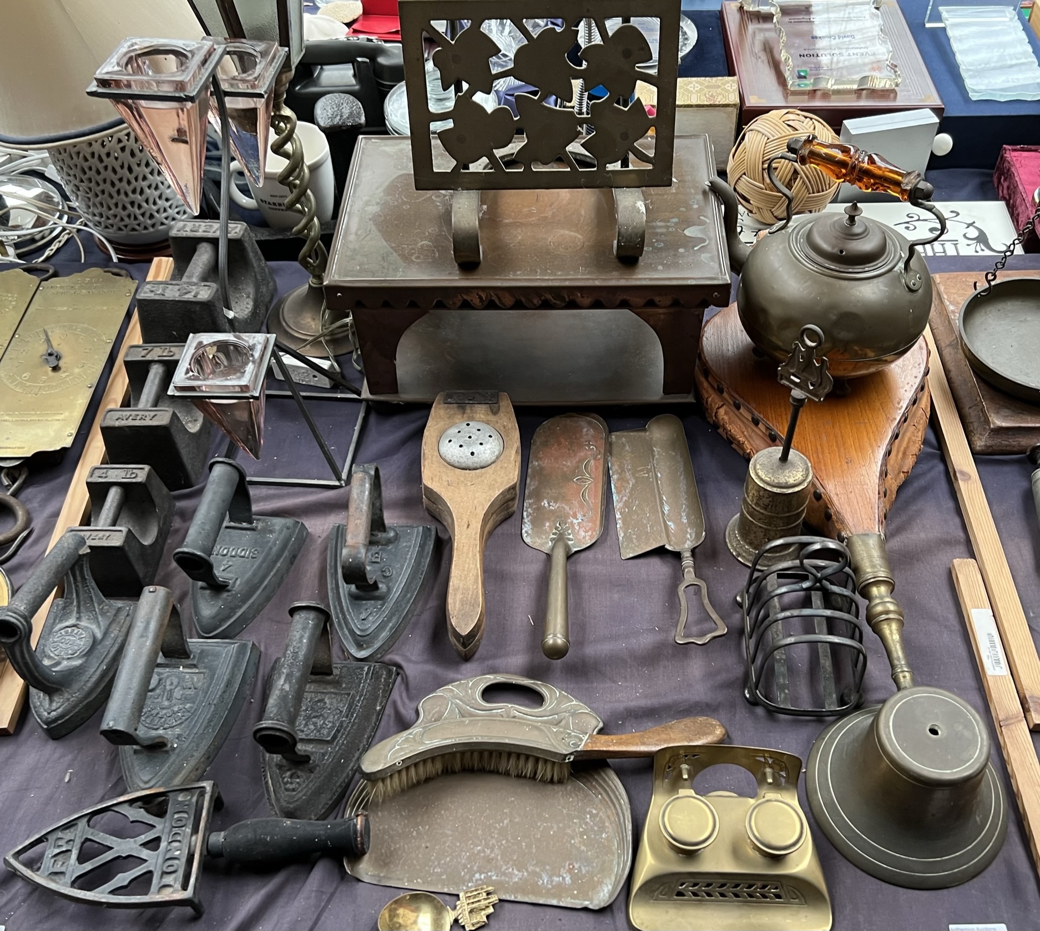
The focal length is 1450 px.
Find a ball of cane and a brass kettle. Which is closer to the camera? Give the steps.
Ball of cane: pixel (785, 172), depth ≈ 145.8 cm
Brass kettle: pixel (835, 266), depth ≈ 117.6 cm
Comparison: 117.6 < 145.8
Closer to the camera: brass kettle
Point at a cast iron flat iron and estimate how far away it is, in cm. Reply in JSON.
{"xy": [317, 719], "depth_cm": 111.4}
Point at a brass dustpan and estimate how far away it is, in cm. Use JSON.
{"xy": [660, 505], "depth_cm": 124.8}
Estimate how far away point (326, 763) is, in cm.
109.4
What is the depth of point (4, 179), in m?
1.56
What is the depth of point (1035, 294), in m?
1.32
